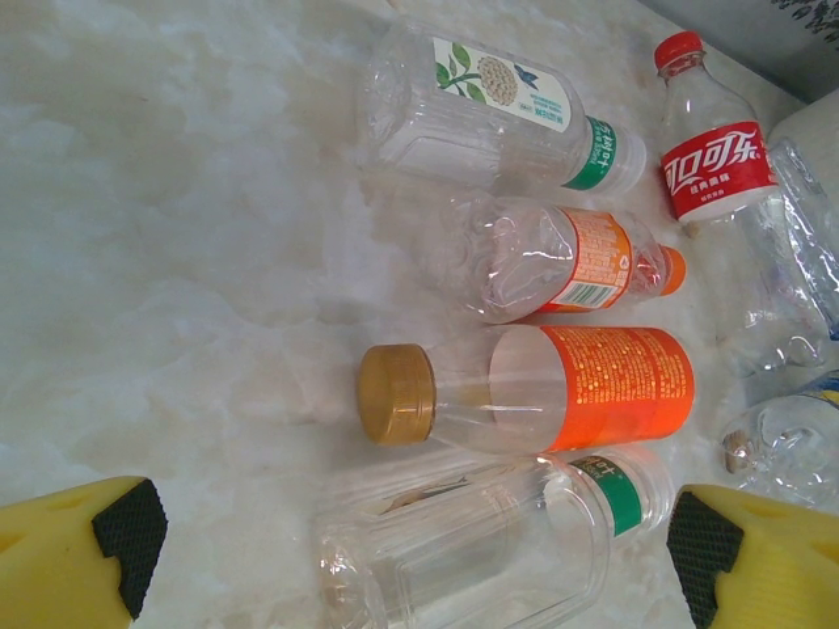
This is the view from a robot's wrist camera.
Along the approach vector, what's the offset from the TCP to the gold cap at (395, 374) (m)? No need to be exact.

0.10 m forward.

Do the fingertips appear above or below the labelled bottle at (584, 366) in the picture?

In the picture, the fingertips are below the labelled bottle at (584, 366).

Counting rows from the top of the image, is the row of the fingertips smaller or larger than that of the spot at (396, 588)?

The row number is smaller for the fingertips.

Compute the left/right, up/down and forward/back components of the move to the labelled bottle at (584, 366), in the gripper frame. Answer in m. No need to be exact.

The gripper should go 0.07 m right, 0.04 m down and 0.11 m forward.

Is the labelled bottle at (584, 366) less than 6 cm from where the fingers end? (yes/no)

No

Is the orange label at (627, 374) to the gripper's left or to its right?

Right!

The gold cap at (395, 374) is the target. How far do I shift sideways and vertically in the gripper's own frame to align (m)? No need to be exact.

The alignment correction needed for the gold cap at (395, 374) in the gripper's frame is 0.01 m left and 0.03 m down.

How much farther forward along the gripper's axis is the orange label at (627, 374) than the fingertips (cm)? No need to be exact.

12 cm more.

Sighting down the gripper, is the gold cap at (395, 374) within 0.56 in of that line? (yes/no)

No

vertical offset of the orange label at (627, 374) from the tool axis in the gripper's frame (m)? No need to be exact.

The up/down move of the end effector in its own frame that lines it up with the orange label at (627, 374) is 0.05 m down.

